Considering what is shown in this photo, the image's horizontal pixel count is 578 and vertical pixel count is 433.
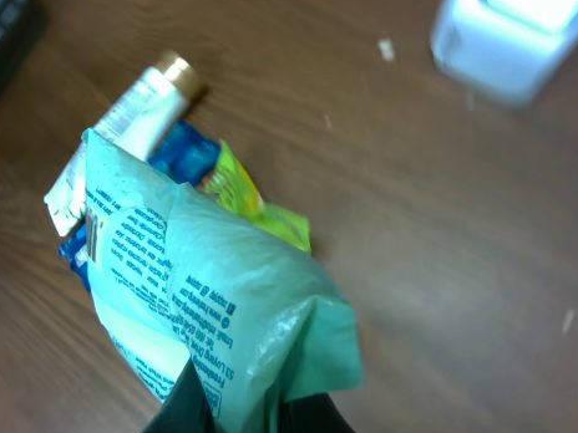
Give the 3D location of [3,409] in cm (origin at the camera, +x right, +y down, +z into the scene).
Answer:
(-27.8, 18.9, 36.6)

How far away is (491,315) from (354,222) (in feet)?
0.402

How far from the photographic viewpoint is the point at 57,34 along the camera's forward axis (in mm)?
490

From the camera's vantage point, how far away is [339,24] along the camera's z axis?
41.0 centimetres

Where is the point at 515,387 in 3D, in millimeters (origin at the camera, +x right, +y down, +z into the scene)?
(158, 120, 299)

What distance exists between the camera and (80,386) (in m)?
0.358

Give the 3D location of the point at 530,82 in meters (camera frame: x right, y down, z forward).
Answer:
(0.183, -0.102, 0.325)

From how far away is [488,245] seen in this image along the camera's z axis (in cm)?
32.8

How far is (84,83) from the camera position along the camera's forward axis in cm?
45.7

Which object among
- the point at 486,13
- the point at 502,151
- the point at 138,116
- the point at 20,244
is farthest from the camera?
the point at 20,244

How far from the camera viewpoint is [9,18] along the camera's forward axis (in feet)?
1.447

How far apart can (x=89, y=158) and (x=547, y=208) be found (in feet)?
1.093

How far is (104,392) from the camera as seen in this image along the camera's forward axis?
13.86 inches

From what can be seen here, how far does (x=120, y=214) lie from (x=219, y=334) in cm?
4.8

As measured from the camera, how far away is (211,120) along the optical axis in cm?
40.8

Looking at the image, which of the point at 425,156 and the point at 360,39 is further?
the point at 360,39

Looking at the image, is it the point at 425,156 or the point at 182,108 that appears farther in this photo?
the point at 182,108

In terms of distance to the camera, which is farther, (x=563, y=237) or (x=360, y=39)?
(x=360, y=39)

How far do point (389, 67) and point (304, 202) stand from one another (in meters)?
0.151

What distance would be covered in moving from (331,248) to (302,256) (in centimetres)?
26.5

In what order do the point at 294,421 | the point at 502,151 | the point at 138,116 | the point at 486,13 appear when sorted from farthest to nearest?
the point at 138,116 → the point at 502,151 → the point at 486,13 → the point at 294,421

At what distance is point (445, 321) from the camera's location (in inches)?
12.54

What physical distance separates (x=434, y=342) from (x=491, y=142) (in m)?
0.170
